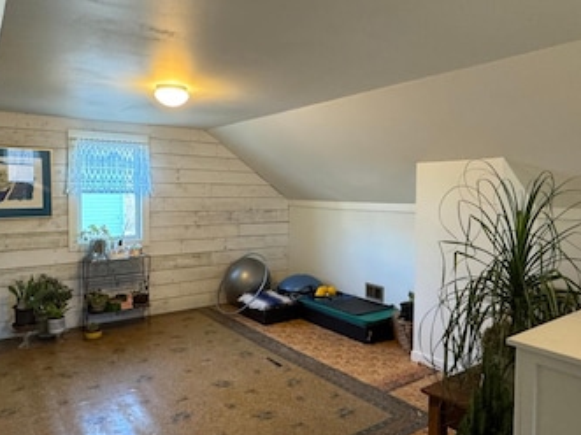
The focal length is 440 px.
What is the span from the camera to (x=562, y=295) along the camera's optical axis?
1.57 m

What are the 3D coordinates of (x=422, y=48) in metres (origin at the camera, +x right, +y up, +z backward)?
(0.64, 0.81, -2.08)

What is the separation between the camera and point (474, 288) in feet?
4.95

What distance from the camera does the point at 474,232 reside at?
10.4 ft

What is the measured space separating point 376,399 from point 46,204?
11.6ft

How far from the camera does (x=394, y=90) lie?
276cm

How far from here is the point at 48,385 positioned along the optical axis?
337 centimetres

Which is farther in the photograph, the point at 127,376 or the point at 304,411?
the point at 127,376

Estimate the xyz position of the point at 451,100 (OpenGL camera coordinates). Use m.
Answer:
(0.98, 0.70, -2.59)

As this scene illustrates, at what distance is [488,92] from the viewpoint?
93.1 inches

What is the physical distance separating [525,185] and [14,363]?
417 cm

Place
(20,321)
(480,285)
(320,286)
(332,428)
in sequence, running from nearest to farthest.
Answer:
(480,285) < (332,428) < (20,321) < (320,286)

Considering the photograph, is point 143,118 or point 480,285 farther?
point 143,118

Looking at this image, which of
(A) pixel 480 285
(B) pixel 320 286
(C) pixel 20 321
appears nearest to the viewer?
(A) pixel 480 285

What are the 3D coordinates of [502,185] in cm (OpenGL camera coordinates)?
(133, 20, -268)

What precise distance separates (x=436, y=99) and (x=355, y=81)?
504 millimetres

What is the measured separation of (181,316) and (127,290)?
66 centimetres

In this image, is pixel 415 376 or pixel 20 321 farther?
pixel 20 321

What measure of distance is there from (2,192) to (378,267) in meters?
3.71

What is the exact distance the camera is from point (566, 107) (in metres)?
2.20

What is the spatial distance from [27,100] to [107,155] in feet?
3.53

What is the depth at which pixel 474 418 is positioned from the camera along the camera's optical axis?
154 centimetres

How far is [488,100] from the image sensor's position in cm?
243
